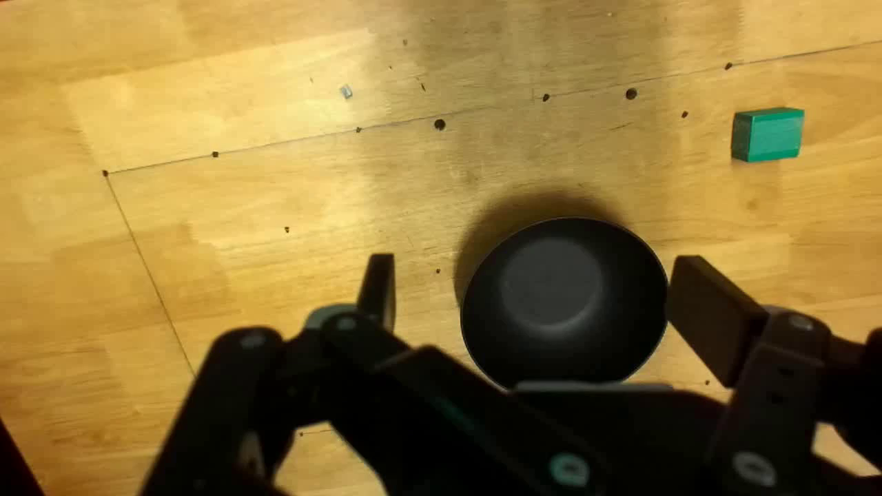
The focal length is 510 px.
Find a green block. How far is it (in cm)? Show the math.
Location: (767, 135)
Edges: (767, 109), (767, 161)
Size in pixels = 161 − 109 = 52 px
True size ≈ 4.1 cm
Depth = focal length × true size ÷ size in pixels = 510 × 4.1 ÷ 52 = 40.2 cm
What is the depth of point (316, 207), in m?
0.456
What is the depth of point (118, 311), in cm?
49.6
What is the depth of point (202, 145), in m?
0.445
